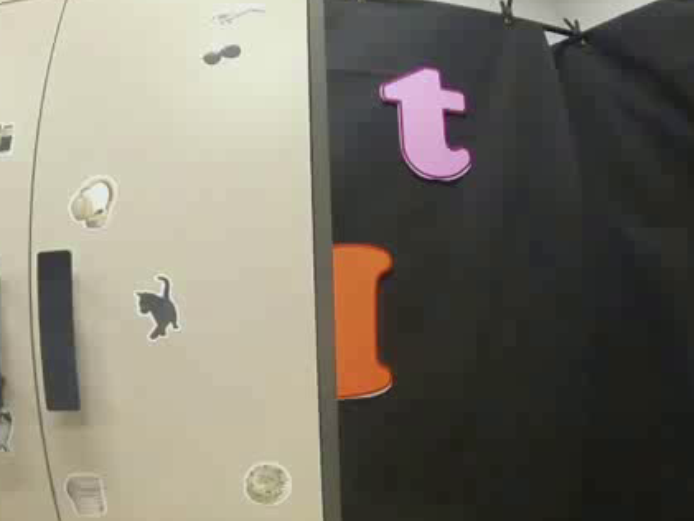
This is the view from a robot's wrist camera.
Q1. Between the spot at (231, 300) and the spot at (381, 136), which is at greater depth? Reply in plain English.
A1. The spot at (381, 136), by depth.

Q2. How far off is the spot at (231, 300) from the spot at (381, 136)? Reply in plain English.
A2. Around 760 millimetres.

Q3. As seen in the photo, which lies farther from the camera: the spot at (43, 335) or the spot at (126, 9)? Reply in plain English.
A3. The spot at (126, 9) is deeper.

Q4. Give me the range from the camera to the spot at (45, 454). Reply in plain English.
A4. Around 404 millimetres.

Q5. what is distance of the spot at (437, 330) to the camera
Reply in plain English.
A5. I'd say 1109 millimetres.

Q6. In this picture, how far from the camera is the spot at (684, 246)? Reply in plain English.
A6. Estimated at 882 millimetres.

